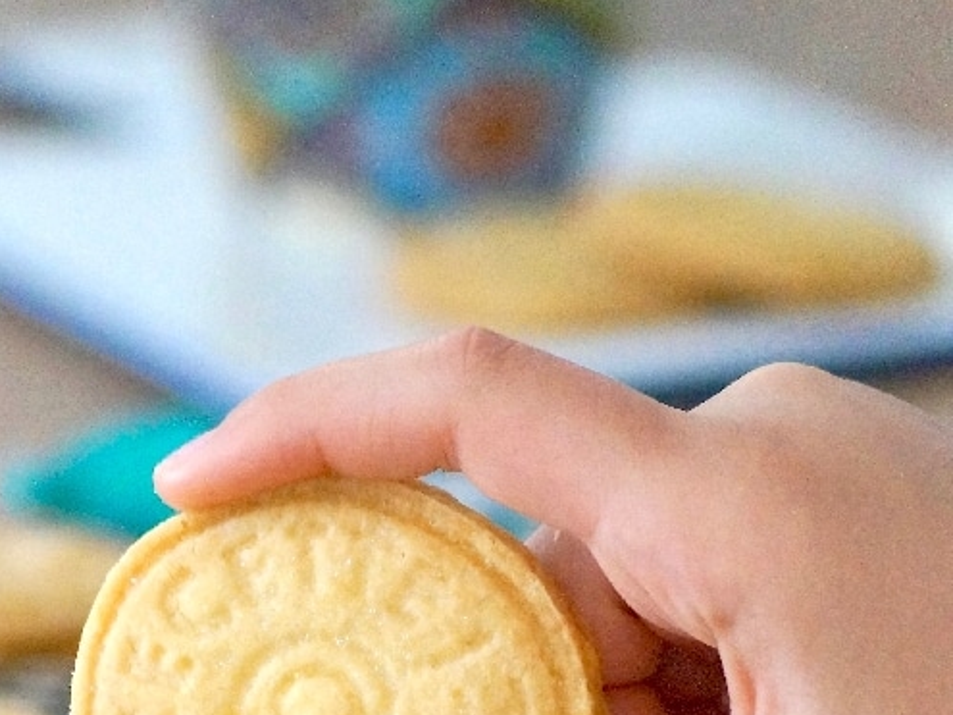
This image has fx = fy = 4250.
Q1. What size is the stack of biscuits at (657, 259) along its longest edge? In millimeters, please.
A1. It's 124 millimeters long.

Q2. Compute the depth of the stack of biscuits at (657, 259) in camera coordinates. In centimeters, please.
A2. About 98.6 centimeters from the camera.

